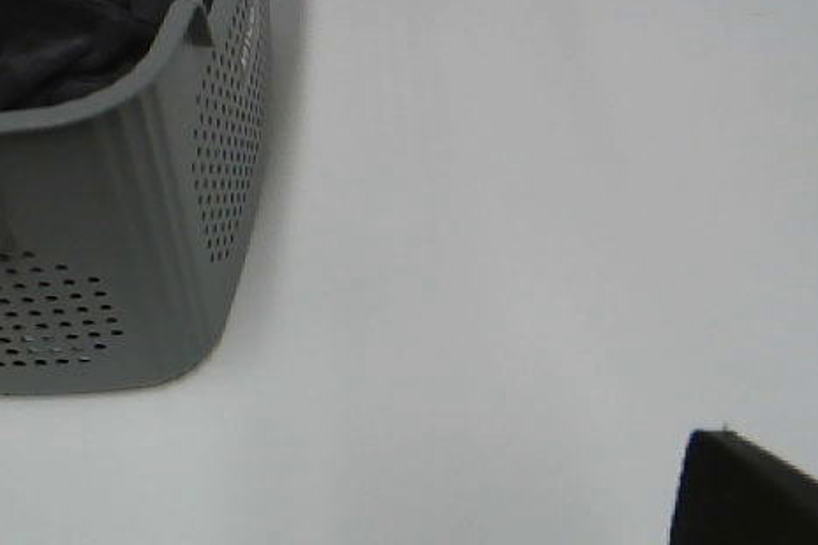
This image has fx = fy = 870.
Bucketing x into two bins where bin 0 is the left half, which does the part of the basket at (90,235) fall in, column 1 or column 0?
column 0
If this photo were printed and then turned round through a full circle, which side would the basket at (90,235) be on, left or right?
left
